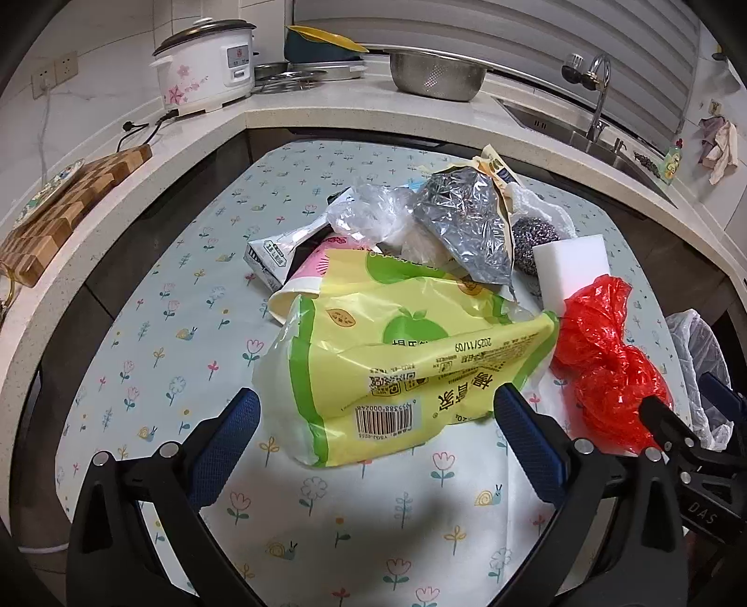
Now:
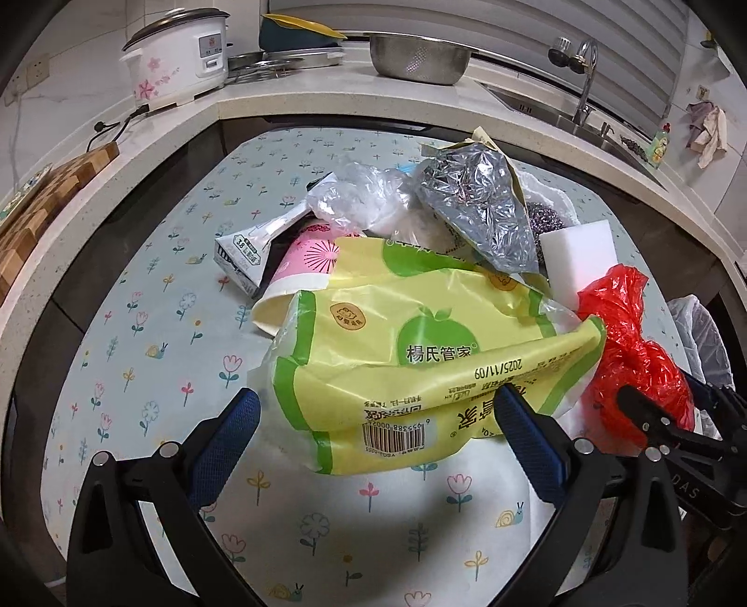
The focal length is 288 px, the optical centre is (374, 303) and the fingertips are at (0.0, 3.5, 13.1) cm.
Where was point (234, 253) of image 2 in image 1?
[264, 256]
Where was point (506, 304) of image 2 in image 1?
[472, 306]
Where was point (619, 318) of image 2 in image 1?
[601, 323]
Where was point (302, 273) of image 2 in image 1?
[311, 276]
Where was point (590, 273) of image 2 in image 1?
[578, 282]
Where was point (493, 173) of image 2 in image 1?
[487, 191]
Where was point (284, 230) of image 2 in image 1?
[307, 238]
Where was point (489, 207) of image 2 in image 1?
[488, 221]
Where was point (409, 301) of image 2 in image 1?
[390, 305]
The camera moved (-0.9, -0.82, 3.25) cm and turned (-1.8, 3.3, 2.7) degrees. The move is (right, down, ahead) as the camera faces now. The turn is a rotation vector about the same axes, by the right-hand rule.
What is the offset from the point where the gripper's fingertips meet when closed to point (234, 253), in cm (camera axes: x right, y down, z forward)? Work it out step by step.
Same point in image 1: (264, 256)
Lens distortion: small
Without the rotation = (264, 256) rotated by (1.8, -3.3, -2.7) degrees = (241, 251)
Shift in x = 241 - 234 = 7 px, too small to triangulate
Depth ~ 16.6 cm
Right of the camera ~ -8.9 cm
Down from the camera ~ -3.1 cm
From the fingertips = (right, down, depth) - fingertips = (-8.9, -3.1, 16.6) - (0.0, 3.5, 13.1) = (-8.9, -6.6, 3.5) cm
Would the fingertips close on that exact spot? no
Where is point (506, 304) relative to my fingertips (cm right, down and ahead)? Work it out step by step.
Same point in image 1: (472, 306)
Lens distortion: too large to triangulate
Depth ~ 15.2 cm
Right of the camera ~ 7.5 cm
Down from the camera ~ 0.1 cm
From the fingertips = (right, down, depth) - fingertips = (7.5, 0.1, 15.2) - (0.0, 3.5, 13.1) = (7.5, -3.4, 2.1) cm
Would the fingertips close on that exact spot? no
